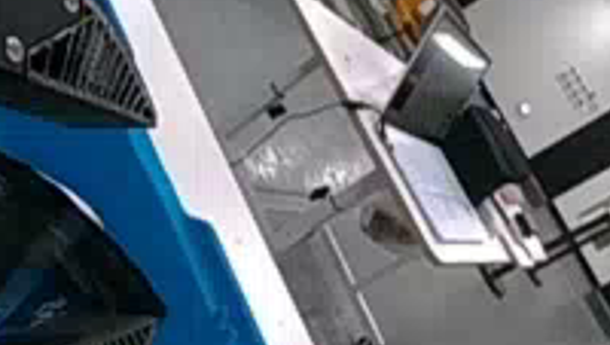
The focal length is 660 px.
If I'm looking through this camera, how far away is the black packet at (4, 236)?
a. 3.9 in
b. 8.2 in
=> b
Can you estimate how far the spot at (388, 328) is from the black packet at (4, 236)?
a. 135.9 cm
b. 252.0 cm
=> b
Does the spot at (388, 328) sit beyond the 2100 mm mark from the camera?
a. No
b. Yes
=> b
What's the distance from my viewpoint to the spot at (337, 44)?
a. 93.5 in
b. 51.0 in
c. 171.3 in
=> b
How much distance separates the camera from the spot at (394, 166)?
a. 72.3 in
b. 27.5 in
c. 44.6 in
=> c
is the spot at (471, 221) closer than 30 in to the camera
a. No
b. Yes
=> a
